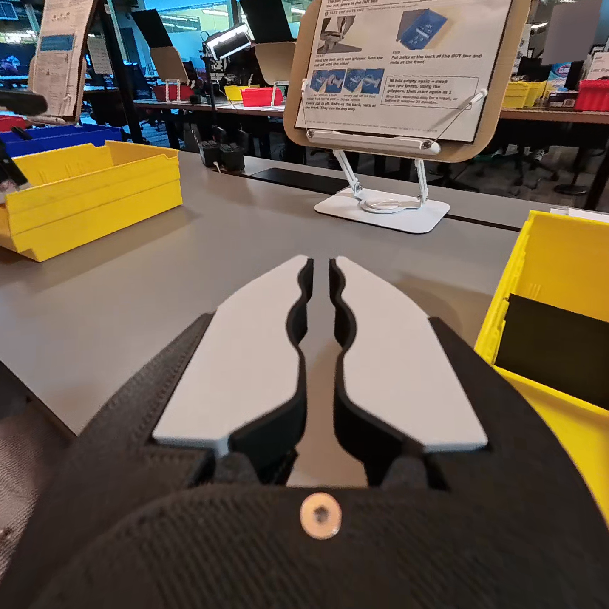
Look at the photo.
* **depth to the spot at pixel <13, 449>:** 33 centimeters
* **the spot at pixel <287, 173> depth (from camera):** 85 centimeters
* **range the spot at pixel <387, 380> to the spot at pixel <287, 173>:** 85 centimeters
